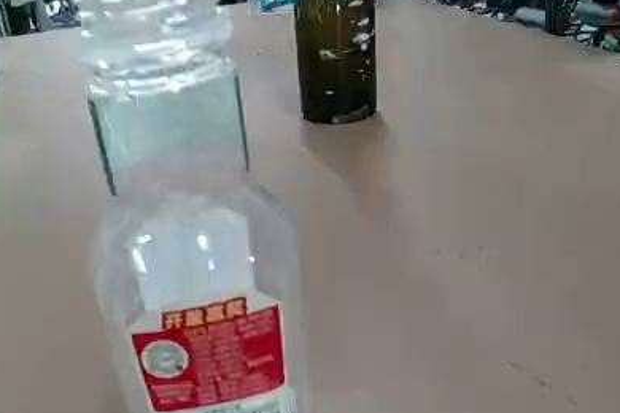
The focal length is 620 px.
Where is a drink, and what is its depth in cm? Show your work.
Pixel: (194, 245)
Opposite edges: (95, 287), (298, 267)
Size in the image = sqrt((298 - 95)^2 + (287 - 267)^2) = 204 px
Real size ≈ 5.7 cm
Depth = focal length * real size / size in the image = 620 * 5.7 / 204 = 17.3 cm
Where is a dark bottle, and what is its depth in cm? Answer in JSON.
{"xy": [336, 43], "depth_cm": 63.9}
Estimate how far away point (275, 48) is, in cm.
110.3
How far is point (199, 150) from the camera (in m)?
0.16
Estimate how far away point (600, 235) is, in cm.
40.7
